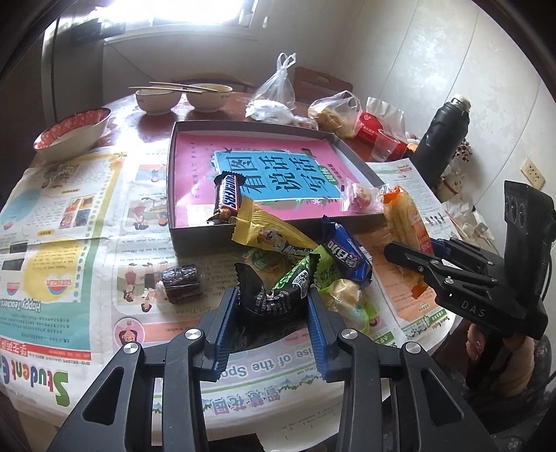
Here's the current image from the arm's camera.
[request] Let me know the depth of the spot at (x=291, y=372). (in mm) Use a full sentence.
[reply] The spot at (x=291, y=372) has a depth from the camera of 138 mm.
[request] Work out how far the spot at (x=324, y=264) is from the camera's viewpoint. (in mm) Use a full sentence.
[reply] The spot at (x=324, y=264) appears at a camera distance of 179 mm.
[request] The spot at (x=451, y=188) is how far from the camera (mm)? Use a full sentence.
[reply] From the look of it, the spot at (x=451, y=188) is 431 mm from the camera.
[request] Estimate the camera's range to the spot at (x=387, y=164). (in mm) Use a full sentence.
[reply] Seen from the camera, the spot at (x=387, y=164) lies at a depth of 457 mm.
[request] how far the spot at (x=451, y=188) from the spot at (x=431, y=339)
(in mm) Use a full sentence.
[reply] A string stretched from the spot at (x=451, y=188) to the spot at (x=431, y=339) would measure 473 mm.
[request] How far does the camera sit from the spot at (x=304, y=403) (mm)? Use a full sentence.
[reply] The camera's distance to the spot at (x=304, y=403) comes out to 121 mm.
